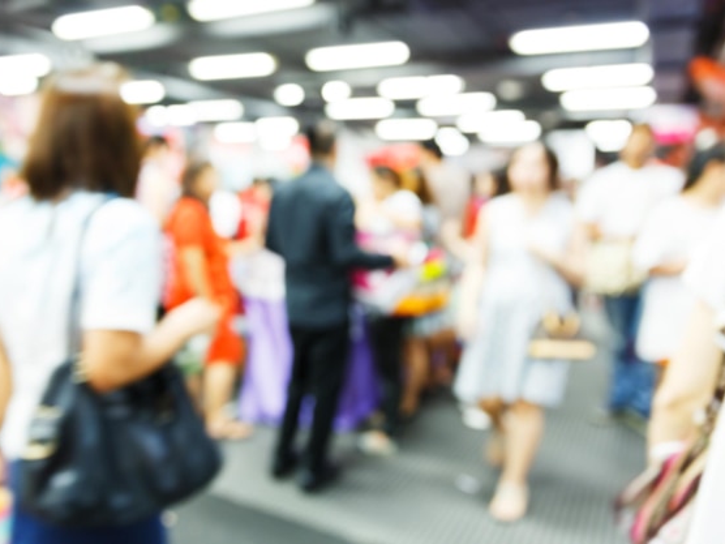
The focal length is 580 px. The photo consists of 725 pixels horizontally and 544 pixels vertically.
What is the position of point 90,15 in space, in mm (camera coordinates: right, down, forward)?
(-3220, -3041, 6797)

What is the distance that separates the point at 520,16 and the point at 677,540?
7.65m

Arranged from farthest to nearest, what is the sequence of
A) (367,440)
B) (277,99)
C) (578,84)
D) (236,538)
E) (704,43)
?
(277,99) → (578,84) → (704,43) → (367,440) → (236,538)

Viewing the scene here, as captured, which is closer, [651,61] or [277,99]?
[651,61]

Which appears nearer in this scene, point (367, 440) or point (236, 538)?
point (236, 538)

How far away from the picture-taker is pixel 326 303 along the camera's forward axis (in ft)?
8.47

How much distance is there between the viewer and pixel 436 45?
29.4 feet

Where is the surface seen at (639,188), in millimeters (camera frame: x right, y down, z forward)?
(1653, -498, 3509)

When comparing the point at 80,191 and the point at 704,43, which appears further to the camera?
the point at 704,43

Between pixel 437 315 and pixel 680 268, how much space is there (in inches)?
57.6

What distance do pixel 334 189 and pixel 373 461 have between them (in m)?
1.50

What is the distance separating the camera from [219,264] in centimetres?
303

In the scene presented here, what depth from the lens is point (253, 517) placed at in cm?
249

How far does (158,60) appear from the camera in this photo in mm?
10404

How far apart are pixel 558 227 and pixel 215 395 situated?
206 cm

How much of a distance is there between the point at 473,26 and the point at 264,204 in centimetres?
545

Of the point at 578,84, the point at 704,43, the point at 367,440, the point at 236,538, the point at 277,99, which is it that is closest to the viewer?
the point at 236,538

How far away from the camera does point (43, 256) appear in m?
1.01

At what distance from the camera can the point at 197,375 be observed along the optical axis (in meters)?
3.27

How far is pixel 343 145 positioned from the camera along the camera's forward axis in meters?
12.4

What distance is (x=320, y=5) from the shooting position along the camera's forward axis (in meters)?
6.92

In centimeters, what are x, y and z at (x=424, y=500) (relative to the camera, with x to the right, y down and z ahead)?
(29, 106, 272)

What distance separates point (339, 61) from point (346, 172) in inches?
77.9
